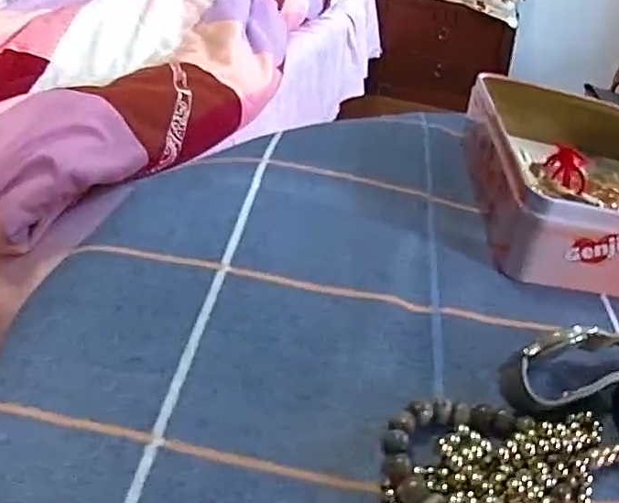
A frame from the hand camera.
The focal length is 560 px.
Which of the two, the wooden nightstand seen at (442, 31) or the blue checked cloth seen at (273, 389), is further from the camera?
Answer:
Probably the wooden nightstand.
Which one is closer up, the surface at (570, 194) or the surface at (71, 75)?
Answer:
the surface at (570, 194)
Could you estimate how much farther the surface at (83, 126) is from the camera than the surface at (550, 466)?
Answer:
It's 0.346 metres deeper.
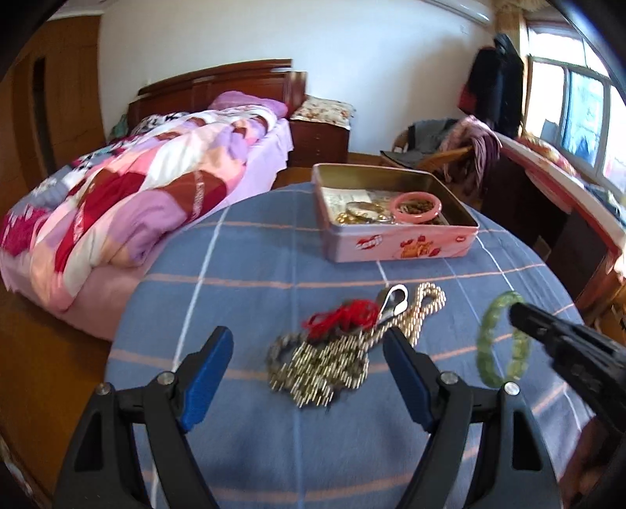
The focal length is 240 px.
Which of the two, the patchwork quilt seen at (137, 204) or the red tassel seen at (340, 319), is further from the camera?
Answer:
Probably the patchwork quilt.
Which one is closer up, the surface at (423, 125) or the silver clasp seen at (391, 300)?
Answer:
the silver clasp seen at (391, 300)
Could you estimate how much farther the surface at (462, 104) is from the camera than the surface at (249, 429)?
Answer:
It's 1.337 metres deeper.
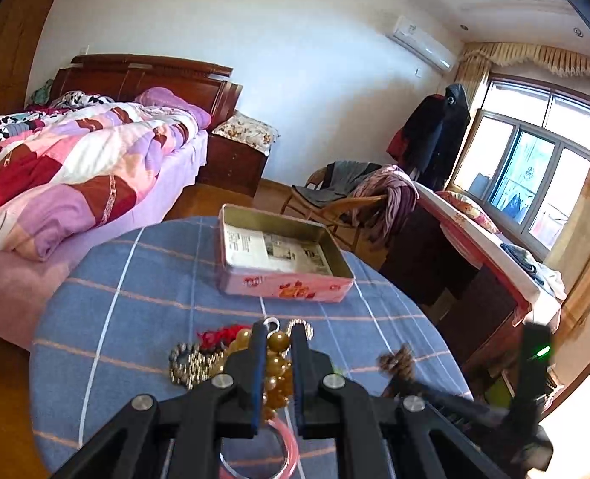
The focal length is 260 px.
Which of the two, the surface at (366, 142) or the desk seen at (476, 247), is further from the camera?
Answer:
Probably the surface at (366, 142).
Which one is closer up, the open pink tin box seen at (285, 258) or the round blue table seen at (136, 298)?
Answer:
the round blue table
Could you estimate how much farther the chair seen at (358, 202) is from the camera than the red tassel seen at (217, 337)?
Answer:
It's 1.002 metres deeper.
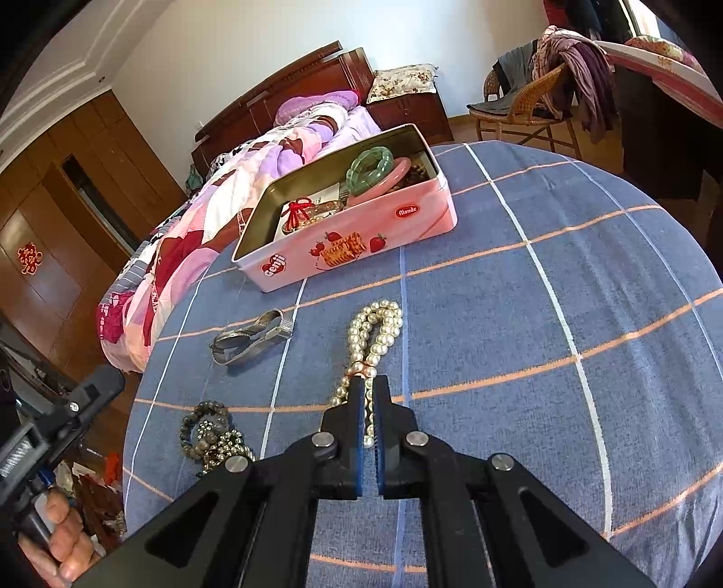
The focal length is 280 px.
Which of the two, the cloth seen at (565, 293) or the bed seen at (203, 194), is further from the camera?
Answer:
Probably the bed.
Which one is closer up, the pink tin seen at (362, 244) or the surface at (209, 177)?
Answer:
the pink tin seen at (362, 244)
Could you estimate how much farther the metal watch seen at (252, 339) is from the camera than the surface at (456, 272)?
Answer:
It's 0.040 metres deeper.
